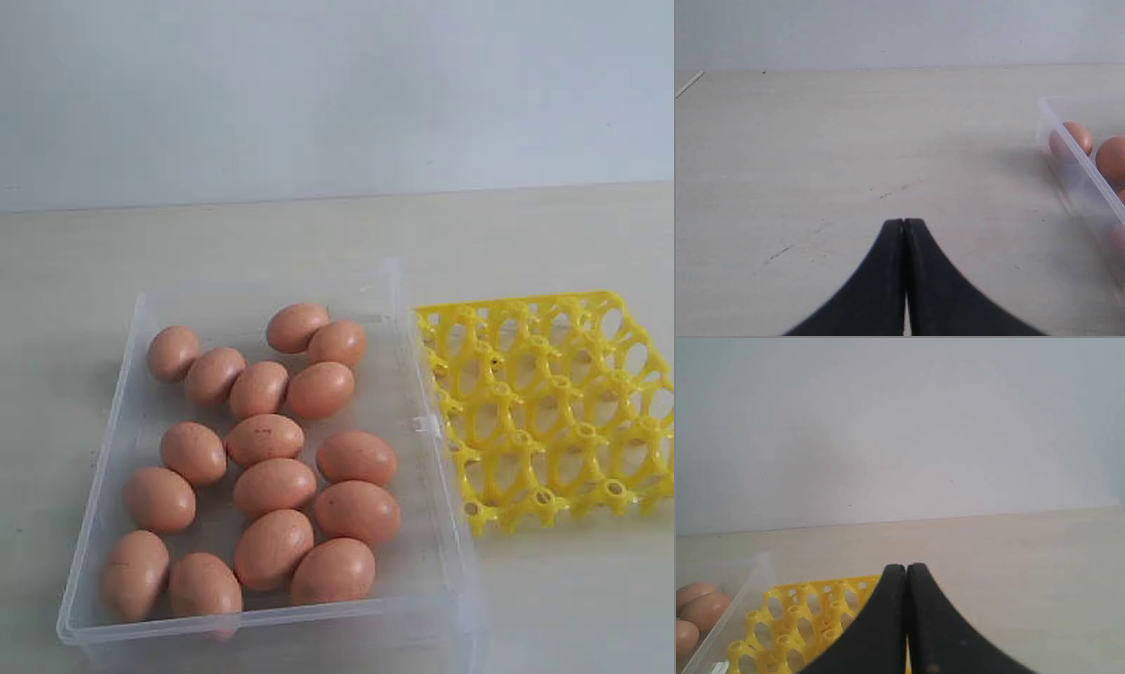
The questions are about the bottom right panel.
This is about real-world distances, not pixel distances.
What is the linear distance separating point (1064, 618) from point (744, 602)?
38.0 centimetres

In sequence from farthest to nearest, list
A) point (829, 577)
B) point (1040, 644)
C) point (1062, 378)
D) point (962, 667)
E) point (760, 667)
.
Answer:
point (1062, 378) → point (829, 577) → point (1040, 644) → point (760, 667) → point (962, 667)

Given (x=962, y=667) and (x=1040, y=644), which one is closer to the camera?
(x=962, y=667)

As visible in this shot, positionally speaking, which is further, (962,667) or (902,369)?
(902,369)

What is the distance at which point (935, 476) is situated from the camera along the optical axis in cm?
69.8

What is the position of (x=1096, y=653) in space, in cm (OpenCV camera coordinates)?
(20.6, 15.5, 38.6)

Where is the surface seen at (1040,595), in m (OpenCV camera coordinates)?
(0.184, 0.117, 0.479)

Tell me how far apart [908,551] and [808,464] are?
263 mm

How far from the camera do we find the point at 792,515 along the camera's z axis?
73.4cm

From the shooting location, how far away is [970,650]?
2.76 inches

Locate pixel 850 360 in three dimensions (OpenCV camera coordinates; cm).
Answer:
(-8.8, -25.2, 61.5)

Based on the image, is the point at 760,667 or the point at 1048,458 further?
the point at 1048,458

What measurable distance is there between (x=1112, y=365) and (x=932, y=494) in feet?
1.271

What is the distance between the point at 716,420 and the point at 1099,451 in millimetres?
714

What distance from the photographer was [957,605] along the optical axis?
470 millimetres

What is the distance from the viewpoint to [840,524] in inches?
28.69

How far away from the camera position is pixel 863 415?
65.2 centimetres

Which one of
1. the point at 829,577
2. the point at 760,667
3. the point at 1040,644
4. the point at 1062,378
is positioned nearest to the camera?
the point at 760,667

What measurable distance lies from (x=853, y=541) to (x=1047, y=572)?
1.067ft

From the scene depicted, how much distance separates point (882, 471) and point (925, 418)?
0.133 meters

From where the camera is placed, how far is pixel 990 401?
2.101ft

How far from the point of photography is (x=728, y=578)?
51.2 cm

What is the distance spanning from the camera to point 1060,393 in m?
0.634
